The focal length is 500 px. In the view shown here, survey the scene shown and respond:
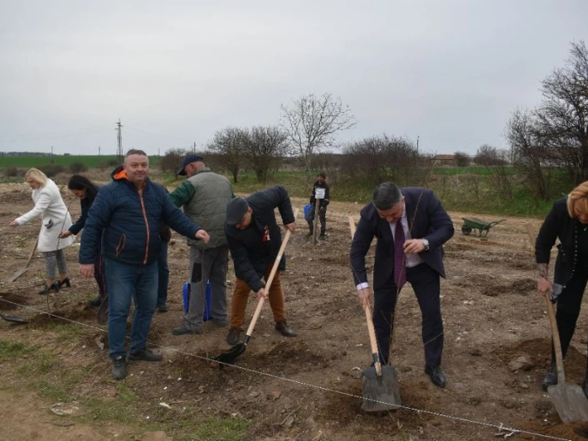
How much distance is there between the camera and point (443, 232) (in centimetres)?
360

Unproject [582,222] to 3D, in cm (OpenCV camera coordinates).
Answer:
(196, 1, 338)

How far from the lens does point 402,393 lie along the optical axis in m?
3.62

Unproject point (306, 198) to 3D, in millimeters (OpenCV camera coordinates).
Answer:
(578, -1022, 23172)

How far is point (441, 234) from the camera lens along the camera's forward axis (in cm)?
359

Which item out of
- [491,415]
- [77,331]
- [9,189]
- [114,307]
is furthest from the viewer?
[9,189]

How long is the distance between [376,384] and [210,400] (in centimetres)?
129

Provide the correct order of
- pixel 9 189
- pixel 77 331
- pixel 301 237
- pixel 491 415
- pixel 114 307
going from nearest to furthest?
pixel 491 415
pixel 114 307
pixel 77 331
pixel 301 237
pixel 9 189

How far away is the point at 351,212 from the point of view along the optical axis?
1794 centimetres

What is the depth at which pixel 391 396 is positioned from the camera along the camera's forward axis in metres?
3.38

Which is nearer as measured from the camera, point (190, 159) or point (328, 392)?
point (328, 392)

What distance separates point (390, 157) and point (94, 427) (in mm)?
20343

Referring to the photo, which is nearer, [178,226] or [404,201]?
[404,201]

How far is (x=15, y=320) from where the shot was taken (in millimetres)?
5349

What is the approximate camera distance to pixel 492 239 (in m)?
11.9

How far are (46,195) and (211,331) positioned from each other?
2808 mm

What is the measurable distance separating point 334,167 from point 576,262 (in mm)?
22649

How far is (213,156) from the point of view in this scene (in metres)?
30.9

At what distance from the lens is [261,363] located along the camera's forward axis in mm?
4316

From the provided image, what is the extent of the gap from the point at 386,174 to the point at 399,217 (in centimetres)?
1994

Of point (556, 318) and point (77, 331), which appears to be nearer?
point (556, 318)

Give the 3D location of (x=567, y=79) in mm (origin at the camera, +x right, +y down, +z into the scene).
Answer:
(8997, -4622, 16383)

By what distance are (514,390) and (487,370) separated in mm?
367
